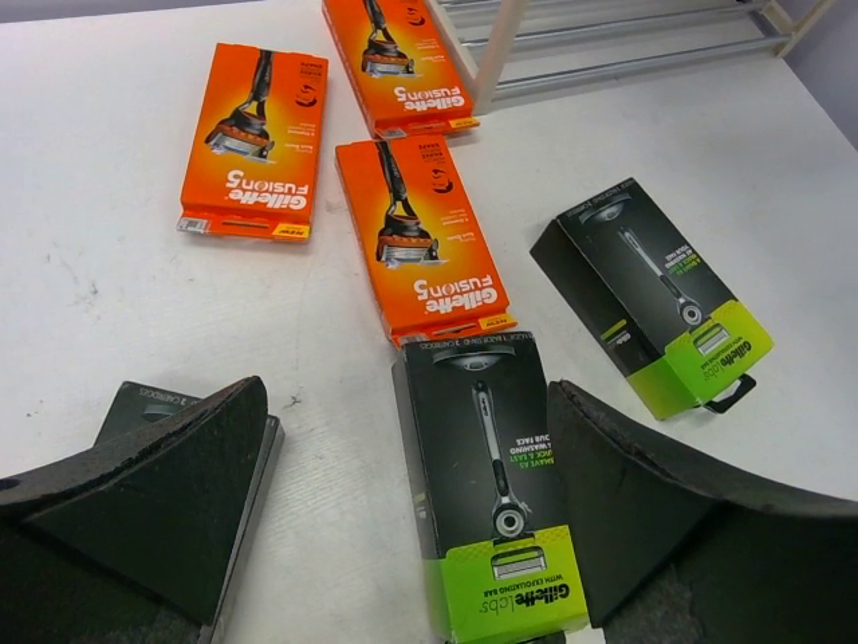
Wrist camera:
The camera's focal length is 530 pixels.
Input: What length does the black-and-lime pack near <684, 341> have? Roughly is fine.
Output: ~197mm
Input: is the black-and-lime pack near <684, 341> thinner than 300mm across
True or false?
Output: true
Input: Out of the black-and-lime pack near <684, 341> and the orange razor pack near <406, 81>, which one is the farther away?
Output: the orange razor pack
